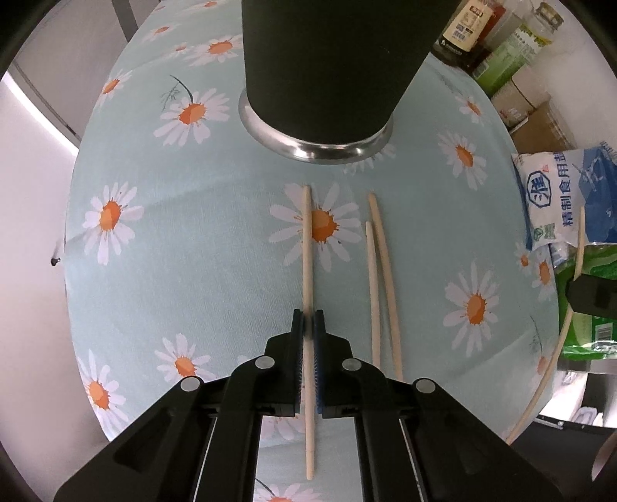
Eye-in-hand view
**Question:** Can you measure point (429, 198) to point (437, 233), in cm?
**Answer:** roughly 2.6 cm

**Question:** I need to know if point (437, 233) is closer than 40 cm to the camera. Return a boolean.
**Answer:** True

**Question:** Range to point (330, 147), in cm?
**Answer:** That's 14.1 cm.

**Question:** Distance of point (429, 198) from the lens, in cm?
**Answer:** Approximately 15.3 cm.

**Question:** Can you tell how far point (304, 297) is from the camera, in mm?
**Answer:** The camera is 131 mm from point (304, 297).

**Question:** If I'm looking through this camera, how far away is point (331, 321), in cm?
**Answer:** Point (331, 321) sits about 13.1 cm away.

